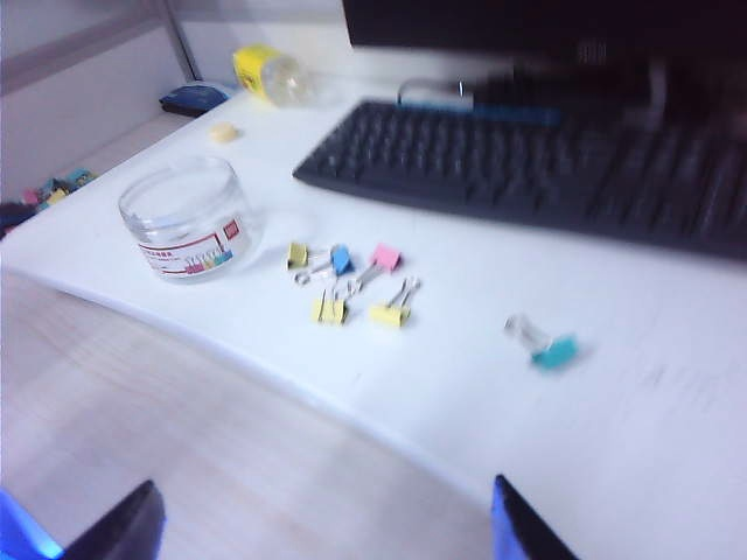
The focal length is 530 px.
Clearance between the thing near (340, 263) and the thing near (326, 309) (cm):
2
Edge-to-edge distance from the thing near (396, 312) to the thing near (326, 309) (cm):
2
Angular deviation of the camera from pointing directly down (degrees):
50
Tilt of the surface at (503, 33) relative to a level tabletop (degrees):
89
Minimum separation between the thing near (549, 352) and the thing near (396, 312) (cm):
7
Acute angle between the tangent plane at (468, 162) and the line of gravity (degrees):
83
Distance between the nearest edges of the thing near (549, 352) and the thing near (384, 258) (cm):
10
